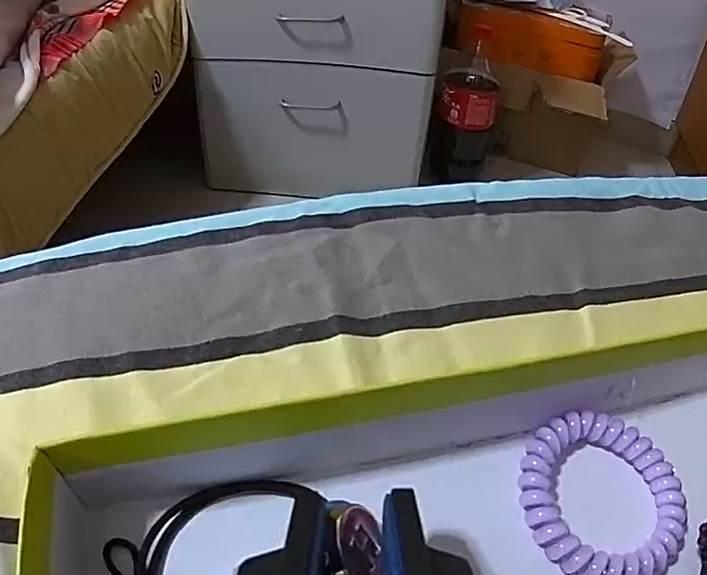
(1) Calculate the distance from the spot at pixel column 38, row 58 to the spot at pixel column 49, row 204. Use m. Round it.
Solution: 0.19
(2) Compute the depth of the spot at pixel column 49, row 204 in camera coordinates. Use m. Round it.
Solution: 0.60
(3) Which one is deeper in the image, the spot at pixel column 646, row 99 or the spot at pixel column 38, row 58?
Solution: spot at pixel column 646, row 99
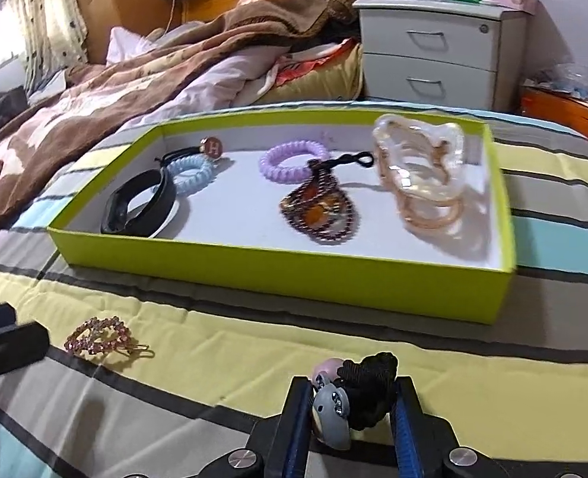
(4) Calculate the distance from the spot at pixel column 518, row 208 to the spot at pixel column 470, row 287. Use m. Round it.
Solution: 0.11
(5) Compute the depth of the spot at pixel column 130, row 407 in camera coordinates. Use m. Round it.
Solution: 0.14
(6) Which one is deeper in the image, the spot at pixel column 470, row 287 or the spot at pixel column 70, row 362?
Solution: spot at pixel column 70, row 362
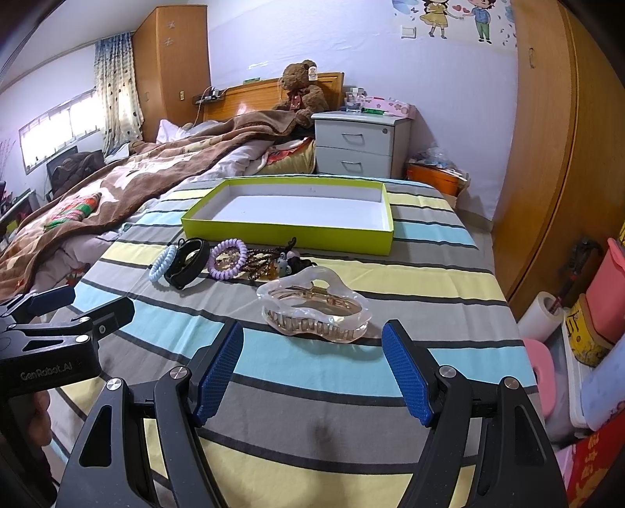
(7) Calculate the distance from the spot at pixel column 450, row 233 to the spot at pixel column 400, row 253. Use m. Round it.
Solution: 0.10
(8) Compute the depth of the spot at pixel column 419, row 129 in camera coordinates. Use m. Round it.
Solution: 1.15
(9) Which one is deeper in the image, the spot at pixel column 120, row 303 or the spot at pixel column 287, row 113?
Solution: spot at pixel column 287, row 113
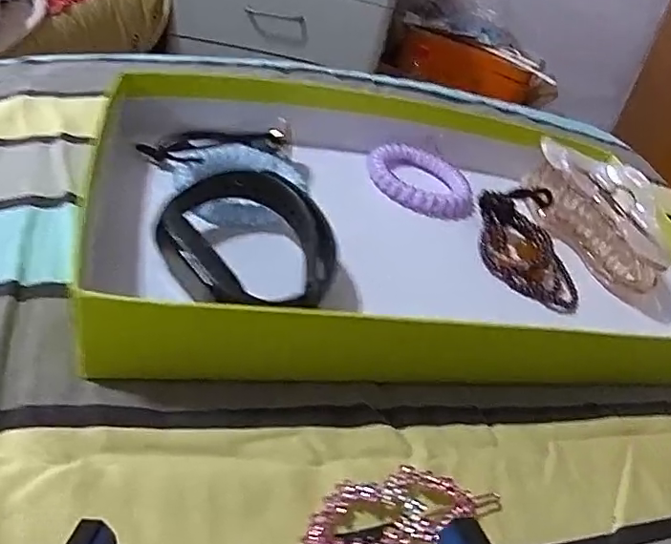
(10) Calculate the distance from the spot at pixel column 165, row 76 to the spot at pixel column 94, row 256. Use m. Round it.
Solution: 0.11
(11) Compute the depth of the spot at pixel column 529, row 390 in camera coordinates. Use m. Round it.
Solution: 0.20
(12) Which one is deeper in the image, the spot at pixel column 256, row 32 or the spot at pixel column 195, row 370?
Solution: spot at pixel column 256, row 32
